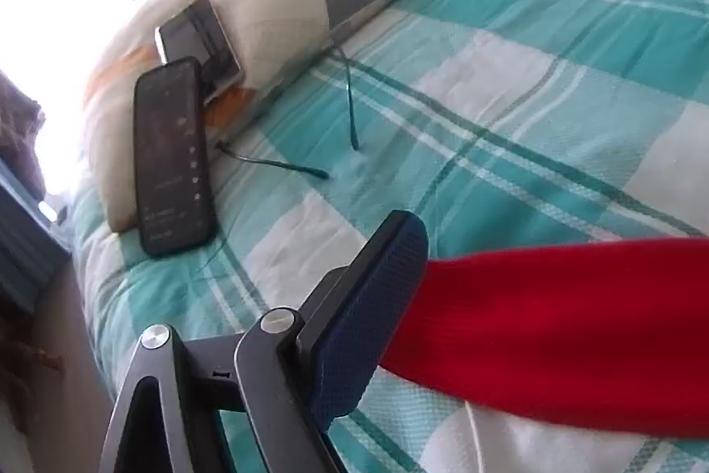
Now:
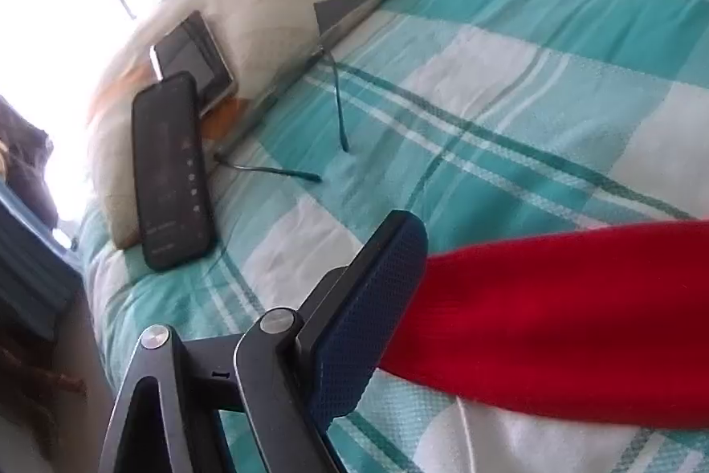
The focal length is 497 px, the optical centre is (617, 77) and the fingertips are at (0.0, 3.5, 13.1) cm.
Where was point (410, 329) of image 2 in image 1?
[413, 331]
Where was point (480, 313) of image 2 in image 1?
[490, 319]
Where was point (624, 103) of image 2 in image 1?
[639, 118]
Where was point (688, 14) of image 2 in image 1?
[704, 33]
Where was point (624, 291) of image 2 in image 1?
[635, 303]
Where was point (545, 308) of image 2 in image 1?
[556, 317]
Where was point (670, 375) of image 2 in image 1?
[679, 386]
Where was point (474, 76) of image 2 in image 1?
[488, 82]
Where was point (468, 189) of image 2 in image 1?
[481, 196]
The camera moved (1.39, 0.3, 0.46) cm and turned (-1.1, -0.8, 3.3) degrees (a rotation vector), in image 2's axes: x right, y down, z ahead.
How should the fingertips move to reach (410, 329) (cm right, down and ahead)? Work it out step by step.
Same point in image 1: (413, 331)
Lens distortion: too large to triangulate
Depth by eye ≈ 20.2 cm
Right of the camera ≈ -10.0 cm
Down from the camera ≈ 12.1 cm
Offset = (right, down, depth) − fingertips = (-10.0, 12.1, 20.2) − (0.0, 3.5, 13.1) = (-10.0, 8.6, 7.1) cm
Between the fingers? no
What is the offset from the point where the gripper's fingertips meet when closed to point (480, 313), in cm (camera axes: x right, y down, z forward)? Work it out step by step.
Same point in image 1: (490, 319)
Lens distortion: too large to triangulate
Depth by eye ≈ 20.3 cm
Right of the camera ≈ -6.3 cm
Down from the camera ≈ 10.8 cm
Offset = (right, down, depth) − fingertips = (-6.3, 10.8, 20.3) − (0.0, 3.5, 13.1) = (-6.3, 7.3, 7.2) cm
Between the fingers? no
